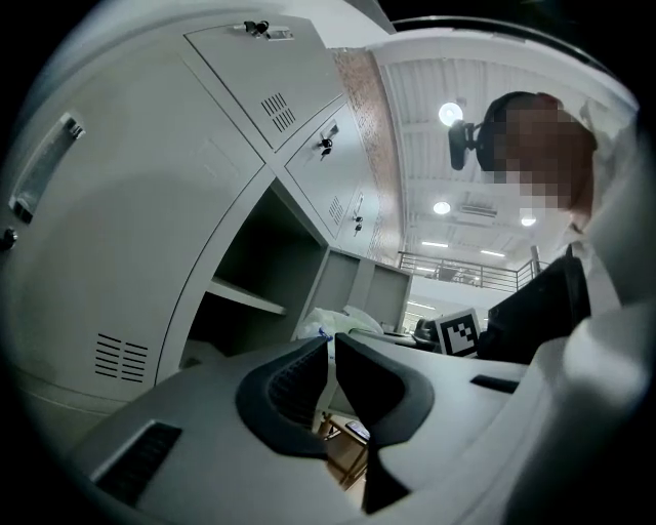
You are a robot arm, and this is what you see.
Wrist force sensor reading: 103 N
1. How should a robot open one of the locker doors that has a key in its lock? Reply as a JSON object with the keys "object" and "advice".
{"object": "locker door", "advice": "Turn the key gently if the door is locked, then pull the door open slowly without bending the key."}
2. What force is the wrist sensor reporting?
103 N
3. Point (321, 192) — depth (metres)? Leave out the unit.
0.372
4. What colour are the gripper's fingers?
The gripper's fingers are black.
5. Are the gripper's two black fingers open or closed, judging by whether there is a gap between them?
The gripper is slightly open, with a narrow gap between its fingers.
6. The spot @ (323, 321): more than 0.1 meters from the lens or not?
Yep.
